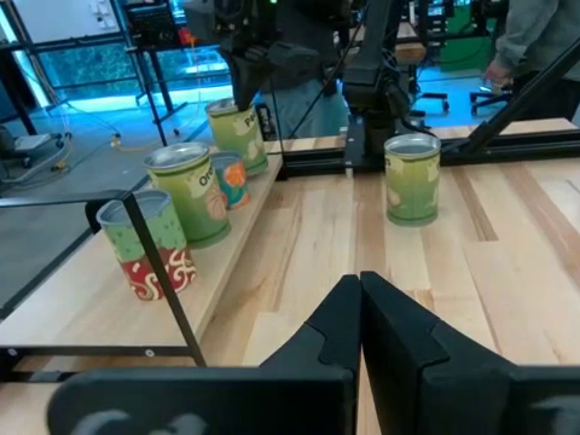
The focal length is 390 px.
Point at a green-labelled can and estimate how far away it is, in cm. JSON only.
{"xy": [411, 150], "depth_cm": 47.2}
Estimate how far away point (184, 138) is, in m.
3.403
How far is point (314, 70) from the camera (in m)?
0.441
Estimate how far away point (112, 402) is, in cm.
3.6
